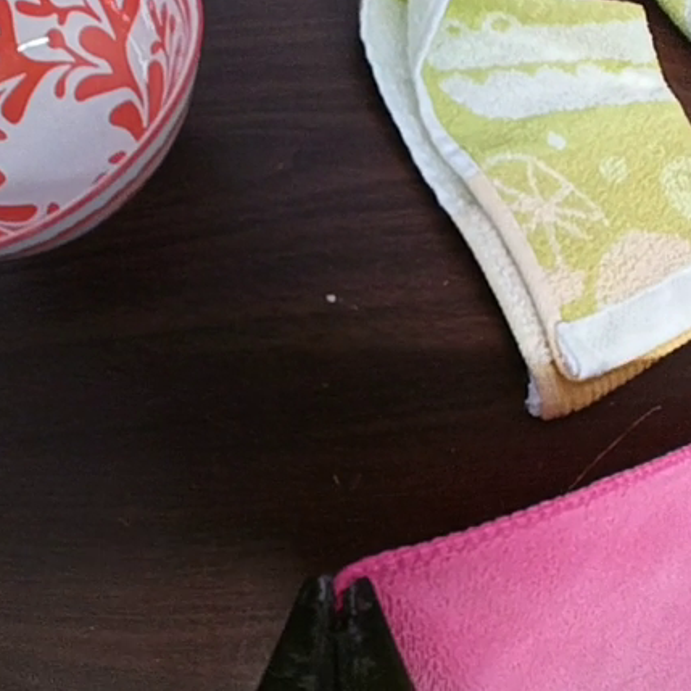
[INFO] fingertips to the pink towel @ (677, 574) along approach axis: 0.03 metres.
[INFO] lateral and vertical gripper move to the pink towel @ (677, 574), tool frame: Right 0.11 metres / down 0.05 metres.
